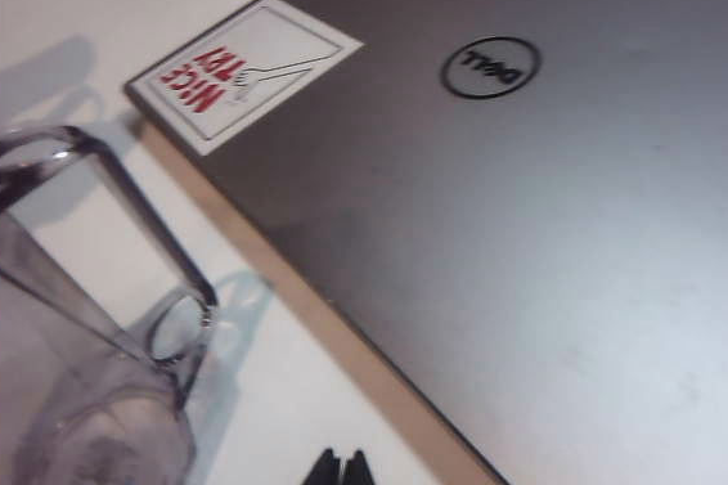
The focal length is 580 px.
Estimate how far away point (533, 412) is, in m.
0.148
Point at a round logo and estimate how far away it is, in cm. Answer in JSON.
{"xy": [490, 67], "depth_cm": 23.8}
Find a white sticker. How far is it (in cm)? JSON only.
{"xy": [233, 75], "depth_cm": 28.6}
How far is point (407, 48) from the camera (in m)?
0.262
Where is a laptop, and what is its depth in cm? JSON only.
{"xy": [522, 152], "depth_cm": 20.4}
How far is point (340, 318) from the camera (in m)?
0.187
